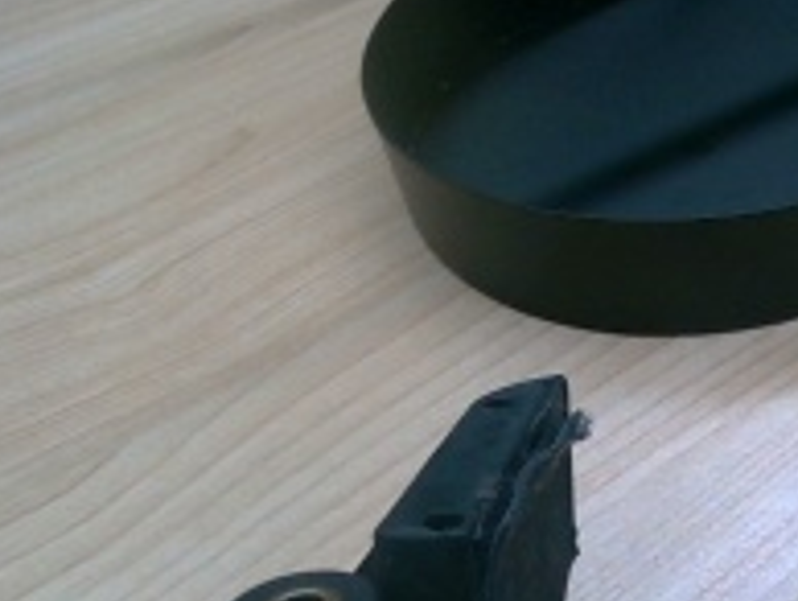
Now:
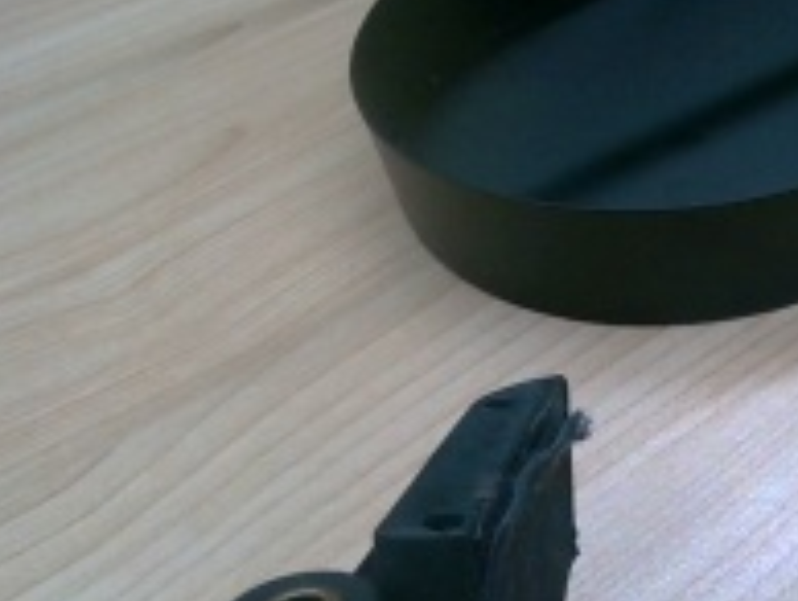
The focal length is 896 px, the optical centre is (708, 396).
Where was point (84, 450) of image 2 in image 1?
[88, 452]
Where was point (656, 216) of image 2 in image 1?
[667, 226]
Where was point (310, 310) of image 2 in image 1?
[317, 315]
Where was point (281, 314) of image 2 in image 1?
[288, 318]
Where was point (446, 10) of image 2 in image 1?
[457, 15]
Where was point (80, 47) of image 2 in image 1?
[88, 46]
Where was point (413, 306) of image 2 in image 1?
[420, 312]
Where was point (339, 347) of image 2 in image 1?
[345, 352]
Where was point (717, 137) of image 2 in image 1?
[727, 147]
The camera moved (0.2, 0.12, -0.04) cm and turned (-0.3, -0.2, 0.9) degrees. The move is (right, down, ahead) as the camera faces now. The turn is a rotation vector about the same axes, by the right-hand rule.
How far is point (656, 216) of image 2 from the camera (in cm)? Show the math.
Match in image 1: (667, 226)
Lens distortion: small
Corrected for the turn = (667, 226) rotated by (0.3, 0.2, -0.9) degrees = (667, 222)
Shift in x = 667 − 656 = 11 px
Pixels from centre = 667 − 708 = -41 px
Depth = (focal length × move right − pixels from centre × move ahead) / shift = (896 × 0.2 − (-41) × (-0.04)) / 11 = (179.2 − 1.64) / 11 = 177.56 / 11 = 16.1 cm
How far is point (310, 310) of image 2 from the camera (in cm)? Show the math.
Match in image 1: (317, 315)
Lens distortion: small
Corrected for the turn = (317, 315) rotated by (0.3, 0.2, -0.9) degrees = (319, 317)
Shift in x = 319 − 310 = 9 px, too small to triangulate
Depth by eye ≈ 19.8 cm
